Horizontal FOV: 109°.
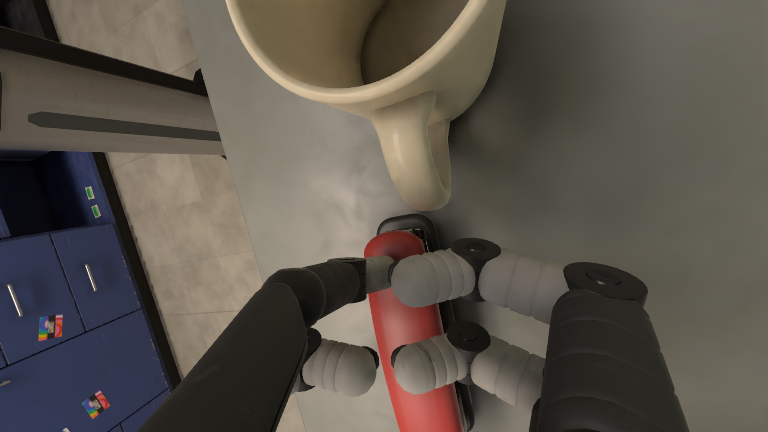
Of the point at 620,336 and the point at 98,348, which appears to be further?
the point at 98,348

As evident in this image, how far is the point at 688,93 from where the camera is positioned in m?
0.122

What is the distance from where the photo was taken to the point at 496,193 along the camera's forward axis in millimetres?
154

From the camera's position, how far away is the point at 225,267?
143.9 cm

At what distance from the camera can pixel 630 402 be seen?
40 mm

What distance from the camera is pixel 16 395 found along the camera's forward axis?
1127 millimetres

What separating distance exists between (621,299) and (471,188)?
0.101 m

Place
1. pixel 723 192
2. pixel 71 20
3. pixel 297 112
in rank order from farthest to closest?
1. pixel 71 20
2. pixel 297 112
3. pixel 723 192

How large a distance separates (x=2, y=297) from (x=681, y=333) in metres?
2.006

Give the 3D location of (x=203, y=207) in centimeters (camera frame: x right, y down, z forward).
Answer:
(-92.2, -4.3, 141.2)

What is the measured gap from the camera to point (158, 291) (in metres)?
1.656

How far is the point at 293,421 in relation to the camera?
1485 mm

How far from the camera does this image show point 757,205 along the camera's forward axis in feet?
0.397

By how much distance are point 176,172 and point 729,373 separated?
1.818 metres

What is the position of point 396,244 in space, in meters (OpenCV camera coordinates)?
(0.006, 0.014, 0.138)

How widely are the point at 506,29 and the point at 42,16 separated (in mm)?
2526

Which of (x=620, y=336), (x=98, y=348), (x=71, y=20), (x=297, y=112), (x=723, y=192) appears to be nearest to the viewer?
(x=620, y=336)

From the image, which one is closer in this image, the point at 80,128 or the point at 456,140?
the point at 456,140

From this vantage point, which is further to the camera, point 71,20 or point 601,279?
point 71,20

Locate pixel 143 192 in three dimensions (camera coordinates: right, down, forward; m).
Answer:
(-1.339, -0.131, 1.538)

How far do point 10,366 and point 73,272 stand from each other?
401 millimetres

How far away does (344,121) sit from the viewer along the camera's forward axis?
17.5cm

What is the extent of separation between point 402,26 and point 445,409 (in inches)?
7.84
